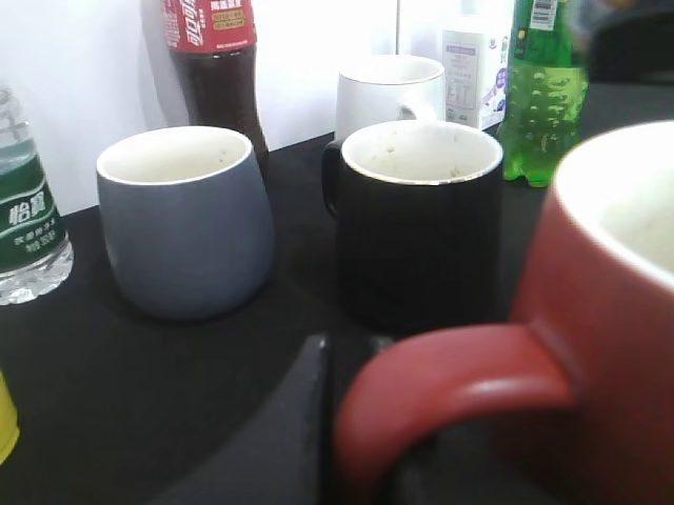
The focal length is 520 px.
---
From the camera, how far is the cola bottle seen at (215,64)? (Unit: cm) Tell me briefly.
Roughly 34.7 centimetres from the viewpoint.

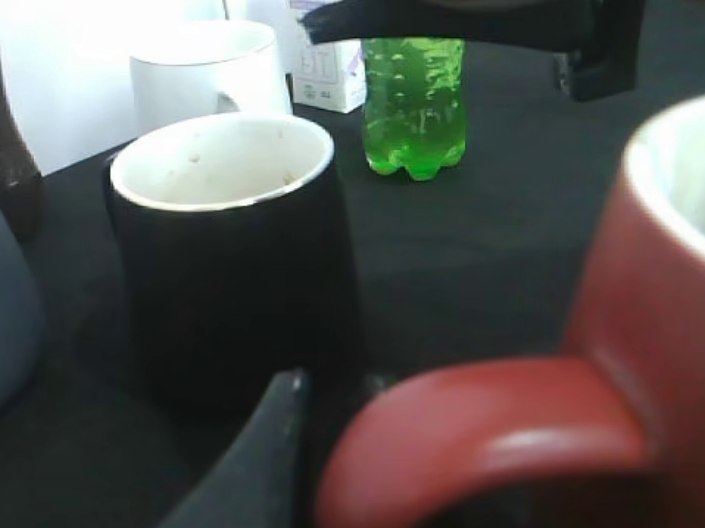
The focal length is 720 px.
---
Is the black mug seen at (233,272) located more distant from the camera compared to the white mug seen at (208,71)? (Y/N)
N

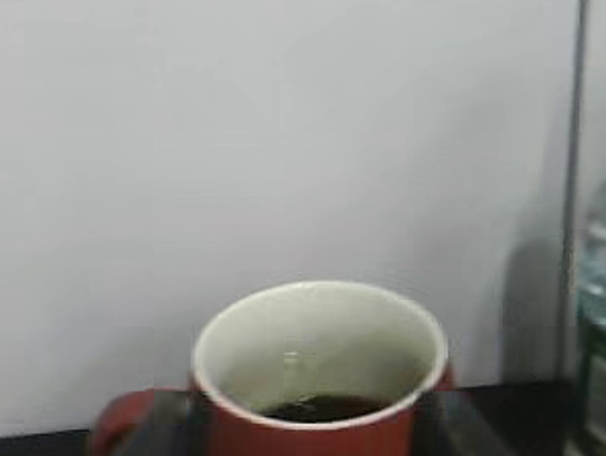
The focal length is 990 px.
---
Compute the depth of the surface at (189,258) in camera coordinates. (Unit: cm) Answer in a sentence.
The camera is 45.6 centimetres from the surface at (189,258).

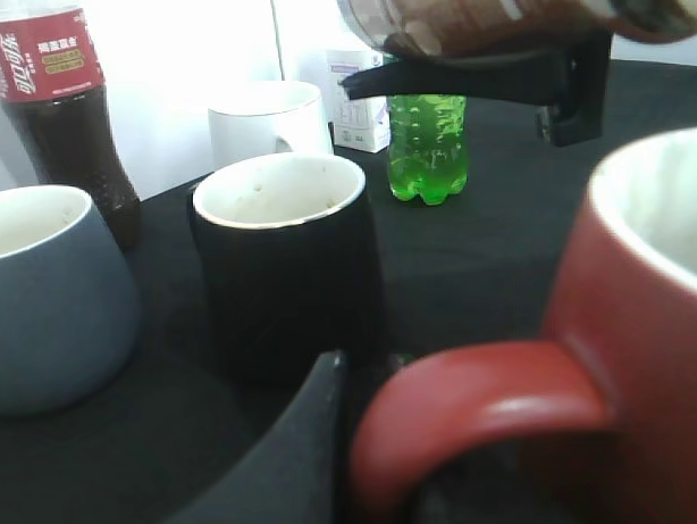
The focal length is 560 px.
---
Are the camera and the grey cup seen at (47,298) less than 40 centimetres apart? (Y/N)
Y

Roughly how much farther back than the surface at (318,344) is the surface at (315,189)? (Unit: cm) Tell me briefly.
Around 4.6 centimetres, I think.

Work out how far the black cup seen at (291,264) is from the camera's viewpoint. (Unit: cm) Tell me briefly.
Around 23.0 centimetres.

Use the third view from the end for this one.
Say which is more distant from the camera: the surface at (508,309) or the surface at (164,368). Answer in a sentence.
It's the surface at (508,309).

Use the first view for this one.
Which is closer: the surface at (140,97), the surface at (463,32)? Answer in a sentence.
Pretty sure it's the surface at (140,97).

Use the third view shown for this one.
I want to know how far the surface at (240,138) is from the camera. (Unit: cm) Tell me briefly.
Somewhere near 43.2 centimetres.

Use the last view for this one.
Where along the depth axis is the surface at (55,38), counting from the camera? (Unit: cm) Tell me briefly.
Around 31.4 centimetres.

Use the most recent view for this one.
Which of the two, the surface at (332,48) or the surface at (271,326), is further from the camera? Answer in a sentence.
The surface at (332,48) is the farther one.

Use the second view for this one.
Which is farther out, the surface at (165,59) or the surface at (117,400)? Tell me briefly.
The surface at (165,59), by depth.

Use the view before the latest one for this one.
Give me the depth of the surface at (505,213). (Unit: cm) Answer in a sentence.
It's 46.7 centimetres away.

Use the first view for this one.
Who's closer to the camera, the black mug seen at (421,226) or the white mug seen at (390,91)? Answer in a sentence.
That would be the black mug.

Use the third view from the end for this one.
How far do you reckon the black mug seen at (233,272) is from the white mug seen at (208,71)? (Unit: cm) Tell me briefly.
About 16.1 centimetres.

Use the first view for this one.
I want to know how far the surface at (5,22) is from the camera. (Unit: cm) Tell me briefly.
Around 31.7 centimetres.

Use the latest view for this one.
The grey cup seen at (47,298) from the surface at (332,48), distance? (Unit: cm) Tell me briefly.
Best guess: 35.4 centimetres.

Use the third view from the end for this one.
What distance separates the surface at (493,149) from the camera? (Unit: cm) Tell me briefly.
Roughly 43.1 centimetres from the viewpoint.

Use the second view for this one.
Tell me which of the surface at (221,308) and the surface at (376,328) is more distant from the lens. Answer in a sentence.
I'd go with the surface at (376,328).

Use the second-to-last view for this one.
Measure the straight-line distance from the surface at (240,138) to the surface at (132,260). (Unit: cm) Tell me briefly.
roughly 7.6 centimetres

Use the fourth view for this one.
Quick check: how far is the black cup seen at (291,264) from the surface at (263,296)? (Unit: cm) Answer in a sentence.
They're about 1.9 centimetres apart.

